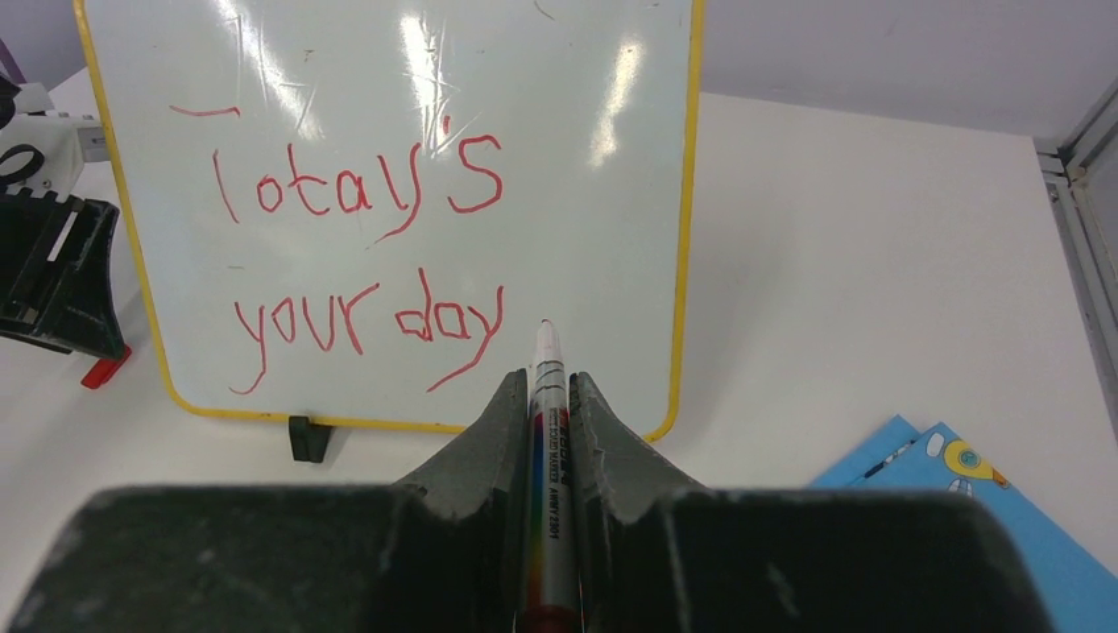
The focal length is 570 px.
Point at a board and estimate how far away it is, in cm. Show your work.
Position in the image: (401, 165)
Edge pixels: (127, 219), (688, 219)
Apparent span = 688 − 127 = 561 px
True span ≈ 34.8 cm
Distance from the camera = focal length × true span ÷ apparent span = 570 × 34.8 ÷ 561 = 35.4 cm
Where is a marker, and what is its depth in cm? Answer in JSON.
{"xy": [549, 603], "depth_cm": 8.1}
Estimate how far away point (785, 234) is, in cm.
49.9
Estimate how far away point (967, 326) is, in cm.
43.3
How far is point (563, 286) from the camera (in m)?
0.34
